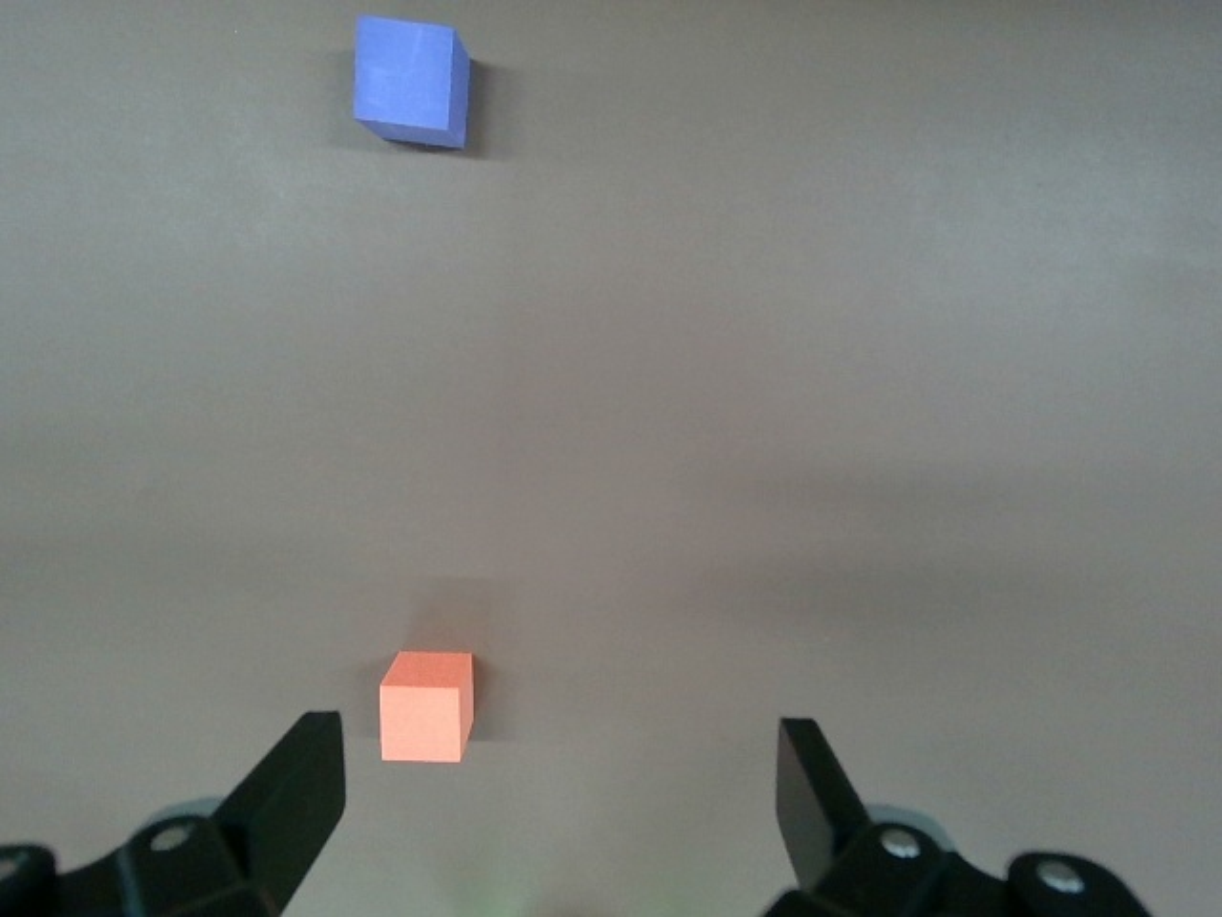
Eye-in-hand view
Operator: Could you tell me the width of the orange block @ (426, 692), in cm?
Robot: Around 6.9 centimeters.
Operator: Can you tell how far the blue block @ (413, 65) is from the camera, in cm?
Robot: Around 45.4 centimeters.
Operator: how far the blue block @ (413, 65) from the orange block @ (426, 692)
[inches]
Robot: Around 17.0 inches.
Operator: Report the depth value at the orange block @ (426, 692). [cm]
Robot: Around 55.6 centimeters.
